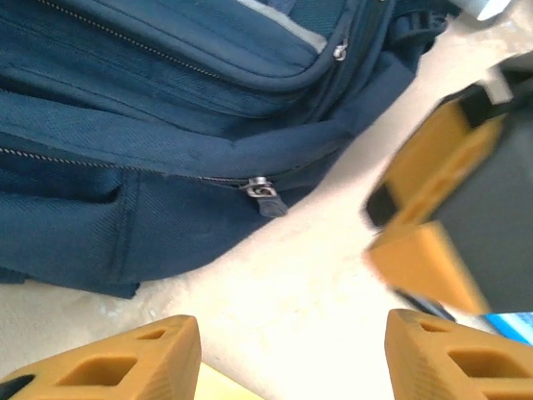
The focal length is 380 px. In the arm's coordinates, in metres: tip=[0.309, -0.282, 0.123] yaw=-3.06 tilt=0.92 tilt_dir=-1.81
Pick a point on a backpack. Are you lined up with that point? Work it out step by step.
Backpack: at (127, 107)
Going straight down, the gripper lands at: (215, 341)
Offset right in the picture ≈ -0.051 m
Offset up in the picture ≈ 0.077 m
Picture right, in the arm's axes = (cos(yaw), sin(yaw)) = (cos(-3.06), sin(-3.06)) = (-0.997, -0.082)
Picture up, in the arm's axes = (-sin(yaw), cos(yaw)) = (0.082, -0.997)
Move = offset right * picture right + offset up * picture up = -0.051 * (-0.997, -0.082) + 0.077 * (0.082, -0.997) = (0.057, -0.073) m
Goal = tip + move = (0.309, -0.282) + (0.057, -0.073) = (0.366, -0.355) m
Distance to move = sqrt(0.057^2 + (-0.073)^2) = 0.093 m
Lined up (within 0.02 m)? 0.093 >= 0.02, so no
